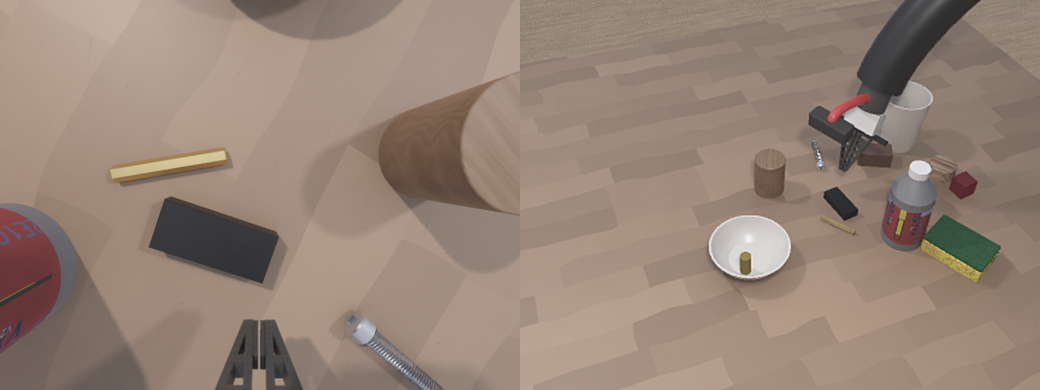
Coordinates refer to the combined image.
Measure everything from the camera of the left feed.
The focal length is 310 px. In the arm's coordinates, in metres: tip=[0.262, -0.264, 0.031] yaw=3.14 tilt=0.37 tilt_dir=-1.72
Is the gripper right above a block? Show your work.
Block: pixel (214, 239)
Where the gripper would land: (254, 280)
Offset right in the picture ≈ -0.021 m
Offset up in the picture ≈ 0.027 m
Picture right, in the arm's axes = (cos(yaw), sin(yaw)) = (cos(3.14), sin(3.14)) = (-1.000, 0.002)
Picture up, in the arm's axes = (-sin(yaw), cos(yaw)) = (-0.002, -1.000)
Move = offset right * picture right + offset up * picture up = -0.021 * (-1.000, 0.002) + 0.027 * (-0.002, -1.000) = (0.021, -0.027) m
Target = tip + move = (0.262, -0.264) + (0.021, -0.027) = (0.283, -0.291) m
Distance to move = sqrt(0.021^2 + (-0.027)^2) = 0.034 m
Lined up (within 0.02 m)? 0.034 >= 0.02, so no
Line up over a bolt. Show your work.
Bolt: pixel (386, 350)
Where the gripper would land: (254, 280)
Offset right in the picture ≈ 0.073 m
Offset up in the picture ≈ -0.037 m
Picture right, in the arm's axes = (cos(yaw), sin(yaw)) = (cos(3.14), sin(3.14)) = (-1.000, 0.002)
Picture up, in the arm's axes = (-sin(yaw), cos(yaw)) = (-0.002, -1.000)
Move = offset right * picture right + offset up * picture up = 0.073 * (-1.000, 0.002) + (-0.037) * (-0.002, -1.000) = (-0.073, 0.037) m
Target = tip + move = (0.262, -0.264) + (-0.073, 0.037) = (0.189, -0.227) m
Distance to move = sqrt((-0.073)^2 + 0.037^2) = 0.082 m
Lined up already (within 0.02 m)? 0.082 >= 0.02, so no
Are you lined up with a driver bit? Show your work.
Driver bit: pixel (168, 165)
Where the gripper would land: (254, 280)
Offset right in the picture ≈ -0.044 m
Offset up in the picture ≈ 0.065 m
Picture right, in the arm's axes = (cos(yaw), sin(yaw)) = (cos(3.14), sin(3.14)) = (-1.000, 0.002)
Picture up, in the arm's axes = (-sin(yaw), cos(yaw)) = (-0.002, -1.000)
Move = offset right * picture right + offset up * picture up = -0.044 * (-1.000, 0.002) + 0.065 * (-0.002, -1.000) = (0.044, -0.065) m
Target = tip + move = (0.262, -0.264) + (0.044, -0.065) = (0.306, -0.329) m
Distance to move = sqrt(0.044^2 + (-0.065)^2) = 0.078 m
Lined up (within 0.02 m)? 0.078 >= 0.02, so no
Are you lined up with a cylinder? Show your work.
Cylinder: pixel (459, 148)
Where the gripper would land: (254, 280)
Offset right in the picture ≈ 0.070 m
Offset up in the picture ≈ 0.070 m
Picture right, in the arm's axes = (cos(yaw), sin(yaw)) = (cos(3.14), sin(3.14)) = (-1.000, 0.002)
Picture up, in the arm's axes = (-sin(yaw), cos(yaw)) = (-0.002, -1.000)
Move = offset right * picture right + offset up * picture up = 0.070 * (-1.000, 0.002) + 0.070 * (-0.002, -1.000) = (-0.070, -0.070) m
Target = tip + move = (0.262, -0.264) + (-0.070, -0.070) = (0.192, -0.334) m
Distance to move = sqrt((-0.070)^2 + (-0.070)^2) = 0.099 m
Lined up (within 0.02 m)? 0.099 >= 0.02, so no
